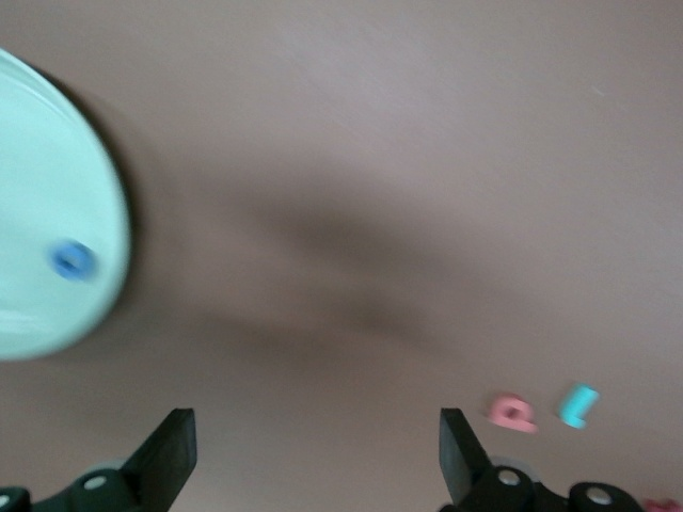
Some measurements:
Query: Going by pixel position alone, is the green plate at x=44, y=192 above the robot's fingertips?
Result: Yes.
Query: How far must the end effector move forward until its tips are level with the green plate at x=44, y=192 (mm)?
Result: About 107mm.
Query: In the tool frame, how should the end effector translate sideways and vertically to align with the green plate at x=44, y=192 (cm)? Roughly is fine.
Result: You'd move 18cm left and 10cm up.
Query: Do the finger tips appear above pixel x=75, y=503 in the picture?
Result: Yes.
